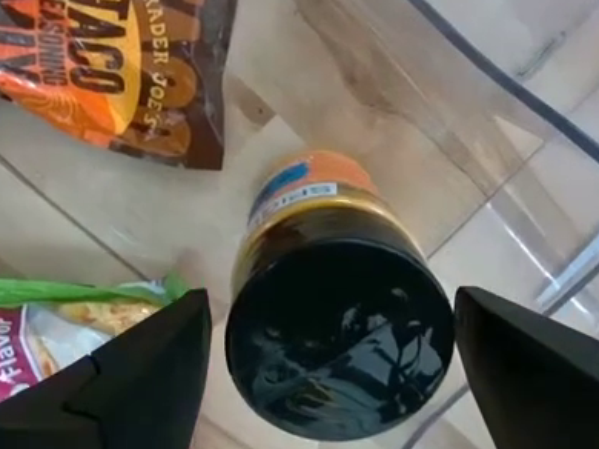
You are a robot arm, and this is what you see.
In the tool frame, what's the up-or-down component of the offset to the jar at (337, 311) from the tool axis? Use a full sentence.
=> On the wrist cam picture, the jar at (337, 311) is away from where the fingers aim, vertically, by 0.8 cm up.
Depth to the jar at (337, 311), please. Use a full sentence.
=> Judging by eye, the jar at (337, 311) is 9.5 cm from the camera.
